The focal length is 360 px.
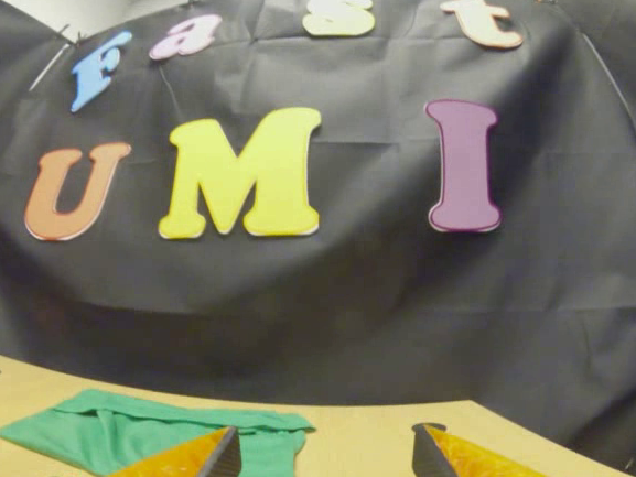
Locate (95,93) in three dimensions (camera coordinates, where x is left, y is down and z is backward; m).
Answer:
(0.687, -0.537, -0.835)

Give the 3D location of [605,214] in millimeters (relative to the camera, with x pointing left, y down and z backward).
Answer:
(-588, -80, -543)

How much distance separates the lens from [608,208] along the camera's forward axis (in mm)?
542

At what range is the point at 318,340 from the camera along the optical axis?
2.034 ft

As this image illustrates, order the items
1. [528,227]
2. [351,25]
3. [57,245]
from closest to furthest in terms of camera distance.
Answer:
[528,227]
[57,245]
[351,25]

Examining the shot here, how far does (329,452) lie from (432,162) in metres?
0.58

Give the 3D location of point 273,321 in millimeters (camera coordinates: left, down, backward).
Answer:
(82, 171, -628)

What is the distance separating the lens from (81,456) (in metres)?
0.25

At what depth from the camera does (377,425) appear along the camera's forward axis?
1.477 ft

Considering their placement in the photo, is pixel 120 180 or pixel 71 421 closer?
pixel 71 421

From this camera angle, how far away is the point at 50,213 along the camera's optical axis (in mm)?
688

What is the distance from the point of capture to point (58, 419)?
1.042ft

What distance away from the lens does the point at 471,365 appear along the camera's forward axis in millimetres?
578

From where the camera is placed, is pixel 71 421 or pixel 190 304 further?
pixel 190 304

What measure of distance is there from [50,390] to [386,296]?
668 mm

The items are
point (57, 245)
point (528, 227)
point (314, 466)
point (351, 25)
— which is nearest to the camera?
point (314, 466)

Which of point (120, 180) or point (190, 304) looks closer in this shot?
point (190, 304)

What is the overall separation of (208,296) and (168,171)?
1.107ft

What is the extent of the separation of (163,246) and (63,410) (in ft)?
1.37

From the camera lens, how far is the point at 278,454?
13.25 inches

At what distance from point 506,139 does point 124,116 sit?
92.8cm

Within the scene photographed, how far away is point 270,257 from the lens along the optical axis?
0.65 metres

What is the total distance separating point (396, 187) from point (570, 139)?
17.26 inches
